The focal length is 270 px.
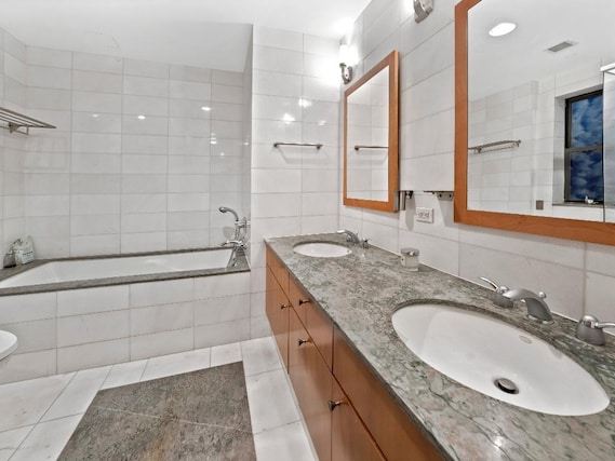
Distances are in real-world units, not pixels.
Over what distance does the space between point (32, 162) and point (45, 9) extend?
1.21m

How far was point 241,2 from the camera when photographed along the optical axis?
1812mm

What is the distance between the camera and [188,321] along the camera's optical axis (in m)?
2.07

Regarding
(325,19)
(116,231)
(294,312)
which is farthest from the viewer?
(116,231)

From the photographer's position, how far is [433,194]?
1297mm

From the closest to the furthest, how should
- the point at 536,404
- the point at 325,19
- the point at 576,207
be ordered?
the point at 536,404 → the point at 576,207 → the point at 325,19

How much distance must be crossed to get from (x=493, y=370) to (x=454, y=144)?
866 millimetres

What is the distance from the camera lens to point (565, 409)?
22.0 inches

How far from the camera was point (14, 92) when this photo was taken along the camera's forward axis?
223 cm

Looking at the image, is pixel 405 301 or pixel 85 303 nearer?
pixel 405 301

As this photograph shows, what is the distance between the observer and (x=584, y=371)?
57cm

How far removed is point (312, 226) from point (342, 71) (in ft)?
4.01

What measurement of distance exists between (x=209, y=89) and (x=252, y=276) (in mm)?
2026

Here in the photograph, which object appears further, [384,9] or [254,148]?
[254,148]

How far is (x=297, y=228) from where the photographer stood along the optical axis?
2.24 m

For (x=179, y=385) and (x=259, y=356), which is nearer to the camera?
(x=179, y=385)

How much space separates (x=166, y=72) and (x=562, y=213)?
3.23 m

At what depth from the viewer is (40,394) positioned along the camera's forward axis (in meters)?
1.62

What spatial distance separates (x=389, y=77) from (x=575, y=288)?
52.5 inches

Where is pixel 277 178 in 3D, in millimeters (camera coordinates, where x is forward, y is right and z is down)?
(2156, -238, -409)

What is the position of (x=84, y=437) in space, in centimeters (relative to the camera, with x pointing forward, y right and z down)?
(134, -108, 101)

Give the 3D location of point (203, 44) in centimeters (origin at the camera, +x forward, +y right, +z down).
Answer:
(235, -89, -159)

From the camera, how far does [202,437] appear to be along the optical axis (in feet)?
4.38
